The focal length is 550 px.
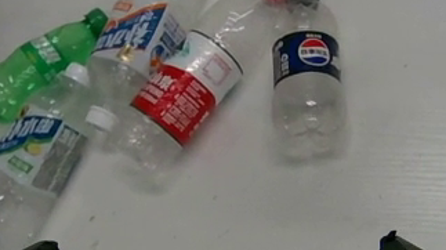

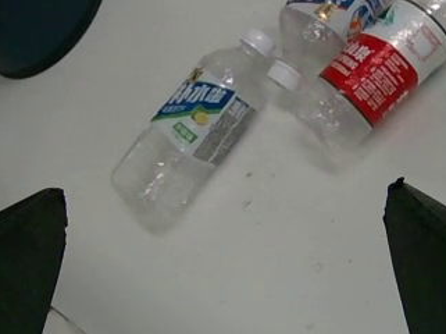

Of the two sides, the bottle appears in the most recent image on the right.
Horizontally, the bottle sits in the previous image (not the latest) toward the left.
